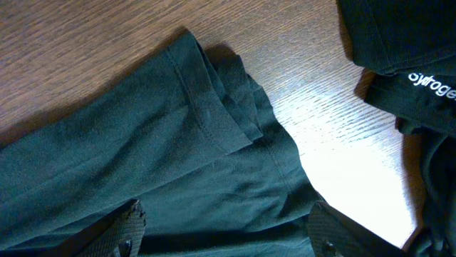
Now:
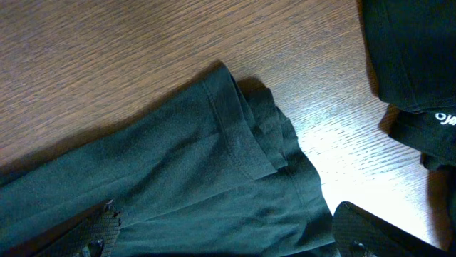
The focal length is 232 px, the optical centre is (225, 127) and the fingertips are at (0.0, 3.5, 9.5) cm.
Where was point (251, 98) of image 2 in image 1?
[220, 66]
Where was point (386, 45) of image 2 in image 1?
[358, 4]
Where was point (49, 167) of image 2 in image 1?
[4, 154]
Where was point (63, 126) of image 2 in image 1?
[15, 108]
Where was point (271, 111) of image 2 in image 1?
[241, 79]
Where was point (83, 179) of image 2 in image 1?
[45, 164]
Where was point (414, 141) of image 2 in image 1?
[389, 105]
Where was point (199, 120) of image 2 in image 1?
[166, 92]
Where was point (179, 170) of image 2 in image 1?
[149, 147]
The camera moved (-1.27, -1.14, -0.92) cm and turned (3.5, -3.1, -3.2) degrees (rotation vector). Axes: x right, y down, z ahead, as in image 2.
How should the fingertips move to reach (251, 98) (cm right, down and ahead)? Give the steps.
Match in image 1: (220, 66)
Lens distortion: small
Corrected for the turn = (220, 66) rotated by (-3.5, 3.1, 3.2) degrees = (236, 81)
Shift in y = 81 - 98 = -17 px
Pixels from centre = 81 - 127 = -46 px
Depth = (focal length · move down - pixels from centre · move ahead) / shift = (232 · (-1.14) - (-46) · (-0.92)) / (-17) = (-264.48 - 42.32) / (-17) = -306.8 / (-17) = 18.0 cm
Right of the camera = (x - centre x) · depth / focal length = (251 - 225) · 18.0 / 232 = 2.0 cm
Down from the camera = (y - centre y) · depth / focal length = (98 - 127) · 18.0 / 232 = -2.2 cm
Offset = (right, down, depth) - fingertips = (2.0, -2.2, 18.0) - (0.0, 3.5, 9.5) = (2.0, -5.7, 8.5) cm
If I closed now, would that point be between the fingertips? no
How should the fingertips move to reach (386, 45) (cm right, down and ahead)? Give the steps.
Match in image 1: (358, 4)
Lens distortion: small
Corrected for the turn = (358, 4) rotated by (-3.5, 3.1, 3.2) degrees = (377, 26)
Shift in y = 26 - 45 = -19 px
Pixels from centre = 26 - 127 = -101 px
Depth = (focal length · move down - pixels from centre · move ahead) / shift = (232 · (-1.14) - (-101) · (-0.92)) / (-19) = (-264.48 - 92.92) / (-19) = -357.4 / (-19) = 18.8 cm
Right of the camera ≈ 13.2 cm
Down from the camera ≈ -6.8 cm
Offset = (right, down, depth) - fingertips = (13.2, -6.8, 18.8) - (0.0, 3.5, 9.5) = (13.2, -10.3, 9.3) cm
If I closed now, would that point be between the fingertips? no
